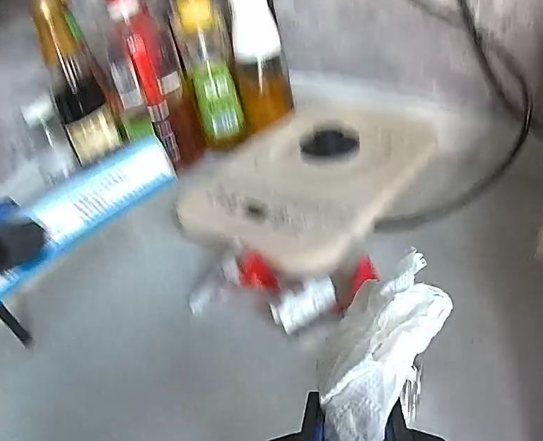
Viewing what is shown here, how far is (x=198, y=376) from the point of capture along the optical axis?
0.275 m

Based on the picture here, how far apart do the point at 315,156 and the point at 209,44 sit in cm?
17.1

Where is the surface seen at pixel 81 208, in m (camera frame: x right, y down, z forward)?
(-0.079, -0.007, 0.169)

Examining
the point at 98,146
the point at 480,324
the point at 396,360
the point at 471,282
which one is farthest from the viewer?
the point at 98,146

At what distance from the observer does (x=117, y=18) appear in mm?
393

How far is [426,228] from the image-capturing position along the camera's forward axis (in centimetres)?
33.6

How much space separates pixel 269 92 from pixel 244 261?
0.230 m

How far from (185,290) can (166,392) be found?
9.2 cm

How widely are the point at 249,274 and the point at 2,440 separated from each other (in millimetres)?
244

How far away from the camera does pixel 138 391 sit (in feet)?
0.903

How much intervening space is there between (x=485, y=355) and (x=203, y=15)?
15.69 inches

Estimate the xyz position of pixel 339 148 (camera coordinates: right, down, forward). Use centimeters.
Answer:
(6.1, -6.7, 39.3)

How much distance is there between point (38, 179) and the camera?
50.8cm

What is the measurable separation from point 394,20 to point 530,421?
367 mm

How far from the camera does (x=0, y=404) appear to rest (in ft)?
0.959

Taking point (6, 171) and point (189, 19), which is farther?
point (6, 171)

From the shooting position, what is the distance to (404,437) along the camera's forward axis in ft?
0.273

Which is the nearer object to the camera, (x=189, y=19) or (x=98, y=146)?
(x=189, y=19)

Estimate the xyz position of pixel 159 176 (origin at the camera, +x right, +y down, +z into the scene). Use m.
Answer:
(-0.050, -0.020, 0.188)

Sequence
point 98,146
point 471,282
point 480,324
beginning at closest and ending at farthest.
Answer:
point 480,324, point 471,282, point 98,146

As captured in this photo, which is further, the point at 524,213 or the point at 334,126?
the point at 334,126

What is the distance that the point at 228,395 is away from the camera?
25.9 cm

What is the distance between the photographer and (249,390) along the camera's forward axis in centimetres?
25.8
